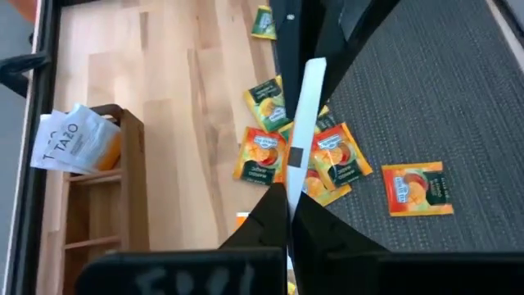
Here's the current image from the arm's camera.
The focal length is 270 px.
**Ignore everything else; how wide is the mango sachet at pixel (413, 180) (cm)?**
It measures about 7.6 cm.

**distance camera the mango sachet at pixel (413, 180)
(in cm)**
Approximately 33.7 cm.

